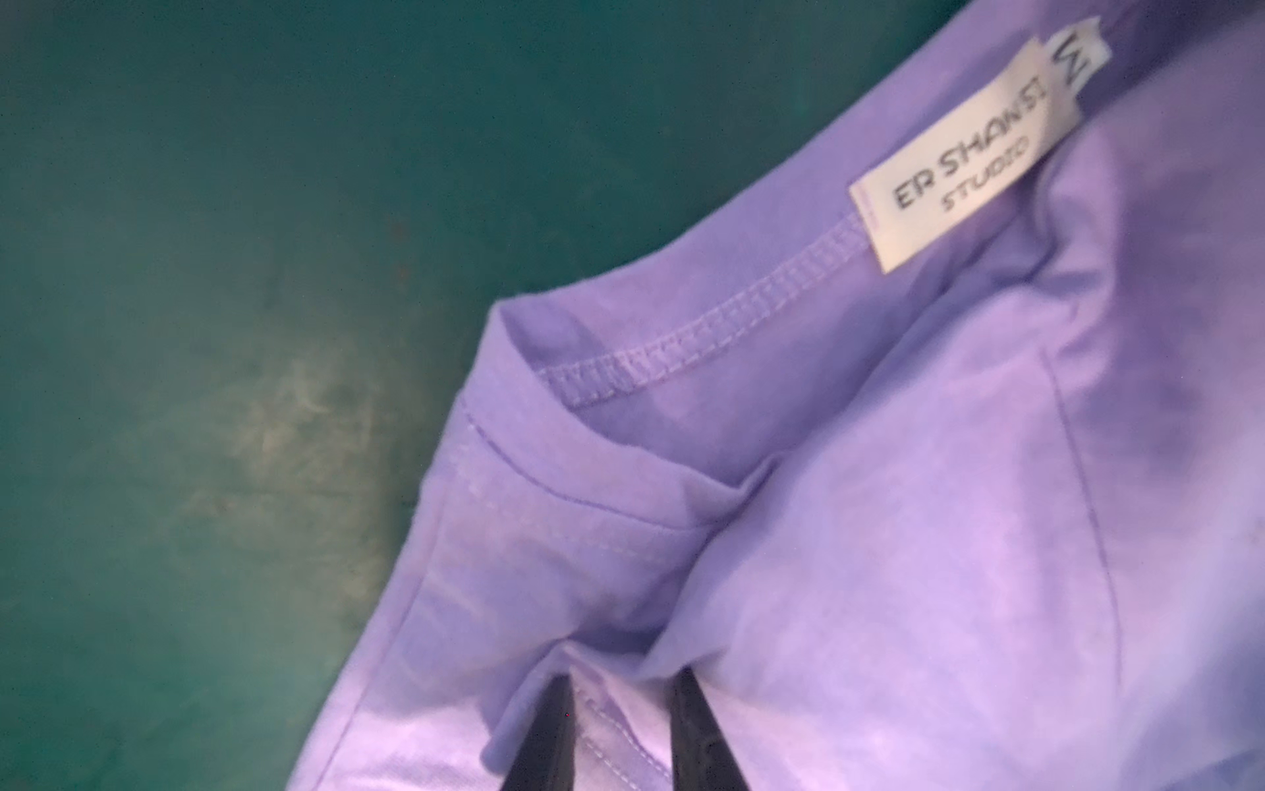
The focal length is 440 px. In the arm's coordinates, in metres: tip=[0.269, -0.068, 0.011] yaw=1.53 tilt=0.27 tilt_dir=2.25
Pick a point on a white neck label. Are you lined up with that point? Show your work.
White neck label: pixel (959, 171)
Where the gripper would land: (622, 680)
Error right in the image ~ 0.056 m
Error up in the image ~ 0.092 m
Image right, in the arm's axes = (cos(yaw), sin(yaw)) = (cos(1.53), sin(1.53)) = (0.041, 0.999)
Image up, in the arm's axes = (-sin(yaw), cos(yaw)) = (-0.999, 0.041)
Move = error right * image right + error up * image up = 0.056 * (0.041, 0.999) + 0.092 * (-0.999, 0.041) = (-0.090, 0.060) m
Target = tip + move = (0.269, -0.068) + (-0.090, 0.060) = (0.179, -0.008) m
Distance to move = sqrt((-0.090)**2 + 0.060**2) = 0.108 m
Lined up (within 0.02 m)? 0.108 >= 0.02, so no
